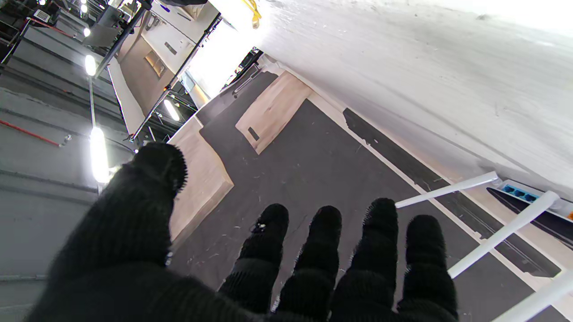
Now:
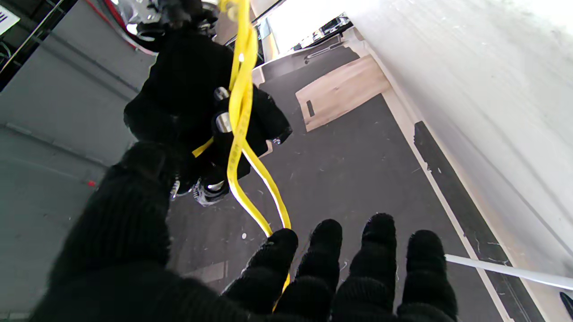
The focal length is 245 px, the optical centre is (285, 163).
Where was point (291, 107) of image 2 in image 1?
[236, 139]
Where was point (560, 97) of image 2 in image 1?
[401, 47]
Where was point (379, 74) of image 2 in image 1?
[299, 83]
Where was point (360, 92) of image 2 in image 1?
[289, 104]
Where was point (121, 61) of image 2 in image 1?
[51, 162]
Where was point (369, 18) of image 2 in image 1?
[268, 41]
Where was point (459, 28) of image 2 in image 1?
[326, 26]
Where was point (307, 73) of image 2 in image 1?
[239, 105]
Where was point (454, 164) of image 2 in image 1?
[384, 131]
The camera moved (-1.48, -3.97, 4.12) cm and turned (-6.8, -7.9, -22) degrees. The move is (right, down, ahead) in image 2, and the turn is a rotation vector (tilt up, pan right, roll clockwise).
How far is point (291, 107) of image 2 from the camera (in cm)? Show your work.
Same point in image 1: (236, 139)
Lens distortion: small
Without the rotation = (236, 139) rotated by (6.8, 7.9, 22) degrees = (287, 100)
Disparity in y = 100 − 107 = -7 px, too small to triangulate
Depth ≈ 97.8 cm
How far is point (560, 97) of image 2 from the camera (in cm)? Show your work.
Same point in image 1: (401, 47)
Lens distortion: too large to triangulate
Depth ≈ 19.2 cm
